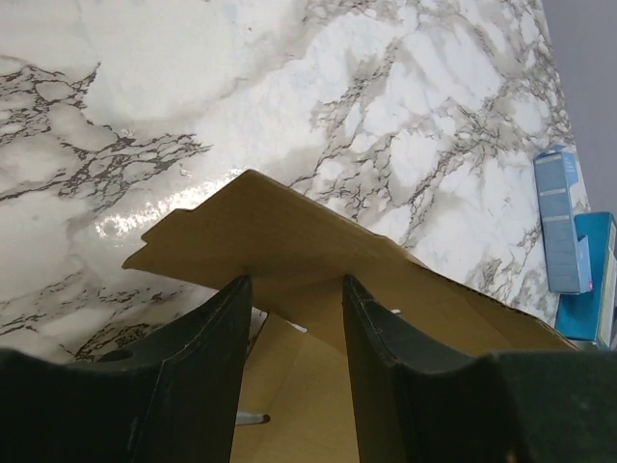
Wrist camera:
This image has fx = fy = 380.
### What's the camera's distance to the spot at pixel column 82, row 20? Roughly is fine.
16cm

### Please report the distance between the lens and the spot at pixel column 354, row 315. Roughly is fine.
11cm

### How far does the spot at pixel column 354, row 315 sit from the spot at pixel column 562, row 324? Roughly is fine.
44cm

